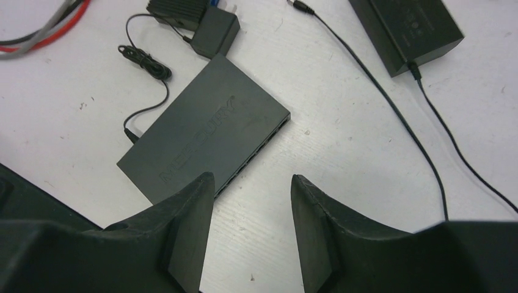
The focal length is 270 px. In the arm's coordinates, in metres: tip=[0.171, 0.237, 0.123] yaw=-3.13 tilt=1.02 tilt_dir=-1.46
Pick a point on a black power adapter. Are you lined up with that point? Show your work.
Black power adapter: pixel (410, 27)
Where the gripper would land if lowered straight down: (271, 180)
Error right in the image ≈ 0.132 m
Error up in the image ≈ 0.138 m
Image right, in the arm's axes = (cos(yaw), sin(yaw)) = (cos(-3.13), sin(-3.13)) = (-1.000, -0.012)
Image up, in the arm's axes = (-sin(yaw), cos(yaw)) = (0.012, -1.000)
Move = error right * image right + error up * image up = 0.132 * (-1.000, -0.012) + 0.138 * (0.012, -1.000) = (-0.130, -0.140) m
Goal = tip + move = (0.171, 0.237) + (-0.130, -0.140) = (0.041, 0.097) m
Length of the move = sqrt((-0.130)^2 + (-0.140)^2) = 0.191 m
Lined up (within 0.02 m)? 0.191 >= 0.02, so no
